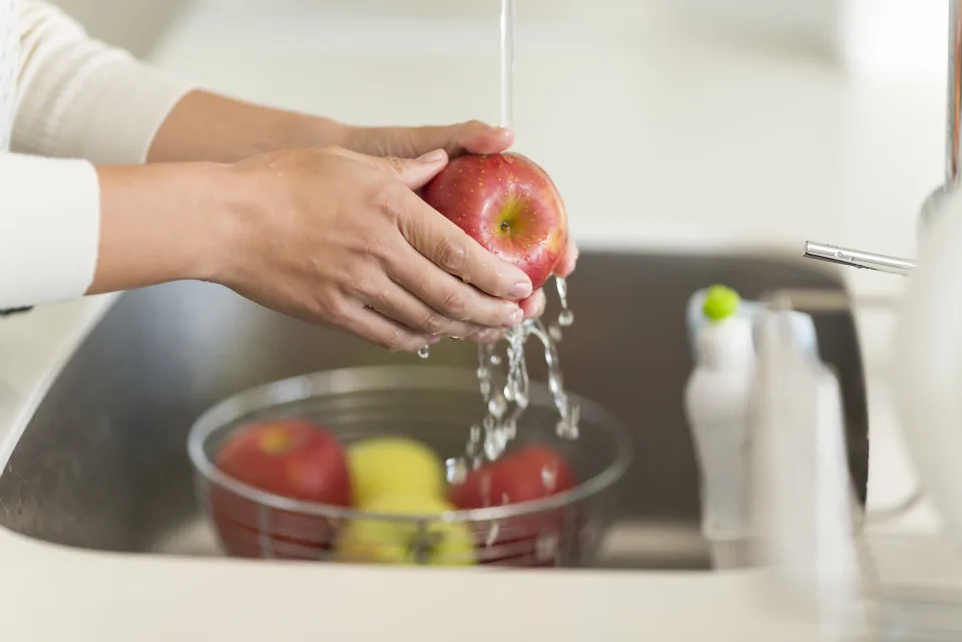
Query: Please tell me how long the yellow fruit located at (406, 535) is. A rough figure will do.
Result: 7 cm
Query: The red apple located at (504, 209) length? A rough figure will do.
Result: 8 cm
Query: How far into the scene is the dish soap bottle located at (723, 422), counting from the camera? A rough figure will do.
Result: 117 cm
